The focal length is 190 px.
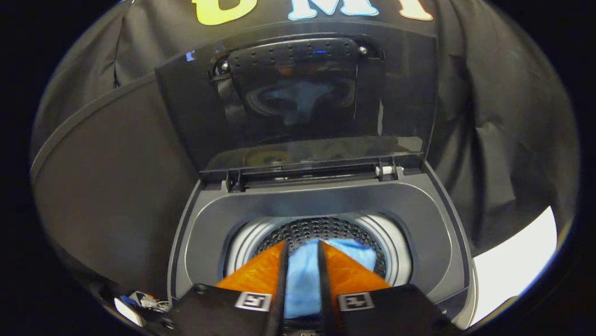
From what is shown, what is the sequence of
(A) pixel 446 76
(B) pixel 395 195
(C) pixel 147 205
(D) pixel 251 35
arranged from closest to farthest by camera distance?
(D) pixel 251 35
(C) pixel 147 205
(B) pixel 395 195
(A) pixel 446 76

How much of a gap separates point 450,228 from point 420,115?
16.8cm

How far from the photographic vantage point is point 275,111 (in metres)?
0.214

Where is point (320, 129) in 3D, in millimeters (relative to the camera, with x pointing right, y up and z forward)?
(28, 55, 228)

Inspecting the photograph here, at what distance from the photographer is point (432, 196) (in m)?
0.204

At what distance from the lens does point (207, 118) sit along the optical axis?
221 mm

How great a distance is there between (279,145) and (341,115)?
0.090 metres

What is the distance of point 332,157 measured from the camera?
0.828 feet

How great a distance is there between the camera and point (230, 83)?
0.617 feet

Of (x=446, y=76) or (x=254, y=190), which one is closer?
(x=254, y=190)

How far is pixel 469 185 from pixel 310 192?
87.0cm

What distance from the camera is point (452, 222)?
0.525 feet

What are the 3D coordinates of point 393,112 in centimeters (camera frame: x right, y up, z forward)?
(11.7, 8.0, 20.3)

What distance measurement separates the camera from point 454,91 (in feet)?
1.862

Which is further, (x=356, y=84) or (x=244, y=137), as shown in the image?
(x=244, y=137)

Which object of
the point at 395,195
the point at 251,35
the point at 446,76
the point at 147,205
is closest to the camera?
the point at 251,35

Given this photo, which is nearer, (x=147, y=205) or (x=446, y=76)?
(x=147, y=205)

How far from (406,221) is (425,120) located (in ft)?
0.535

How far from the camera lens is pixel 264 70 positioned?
0.584 ft

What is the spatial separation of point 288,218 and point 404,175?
0.178 metres

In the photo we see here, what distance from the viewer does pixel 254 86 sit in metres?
0.193

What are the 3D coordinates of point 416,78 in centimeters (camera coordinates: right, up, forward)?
(13.8, 12.2, 16.7)

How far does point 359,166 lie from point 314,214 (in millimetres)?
98
